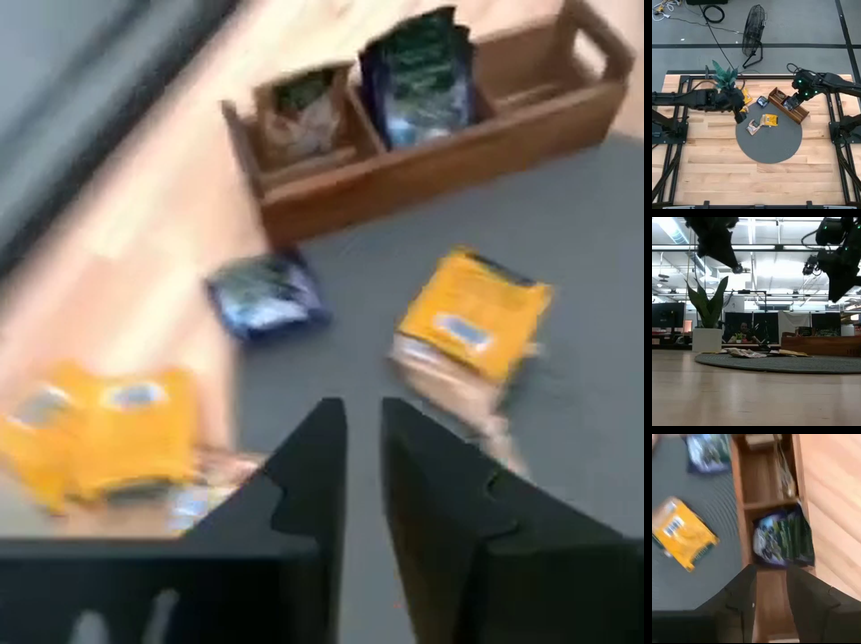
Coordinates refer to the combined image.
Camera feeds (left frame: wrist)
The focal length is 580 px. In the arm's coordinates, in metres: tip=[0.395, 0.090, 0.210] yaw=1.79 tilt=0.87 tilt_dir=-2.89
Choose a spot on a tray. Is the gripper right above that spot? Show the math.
Tray: pixel (451, 134)
Spot straight below the gripper: (352, 570)
Gap right in the picture ≈ 0.068 m
Gap up in the picture ≈ 0.235 m
Picture right, in the arm's axes = (cos(yaw), sin(yaw)) = (cos(1.79), sin(1.79)) = (-0.217, 0.976)
Picture up, in the arm's axes = (-sin(yaw), cos(yaw)) = (-0.976, -0.217)
Move = gap right × picture right + gap up × picture up = 0.068 × (-0.217, 0.976) + 0.235 × (-0.976, -0.217) = (-0.244, 0.015) m
New position = tip + move = (0.395, 0.090) + (-0.244, 0.015) = (0.151, 0.105) m
Distance to move = √((-0.244)² + 0.015²) = 0.244 m
Lined up (within 0.02 m)? 0.244 ≥ 0.02, so no
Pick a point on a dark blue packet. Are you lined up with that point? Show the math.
Dark blue packet: pixel (267, 297)
Spot straight below the gripper: (352, 570)
Gap right in the picture ≈ -0.045 m
Gap up in the picture ≈ 0.148 m
Picture right, in the arm's axes = (cos(yaw), sin(yaw)) = (cos(1.79), sin(1.79)) = (-0.217, 0.976)
Picture up, in the arm's axes = (-sin(yaw), cos(yaw)) = (-0.976, -0.217)
Move = gap right × picture right + gap up × picture up = -0.045 × (-0.217, 0.976) + 0.148 × (-0.976, -0.217) = (-0.135, -0.076) m
New position = tip + move = (0.395, 0.090) + (-0.135, -0.076) = (0.260, 0.014) m
Distance to move = √((-0.135)² + (-0.076)²) = 0.155 m
Lined up (within 0.02 m)? 0.155 ≥ 0.02, so no
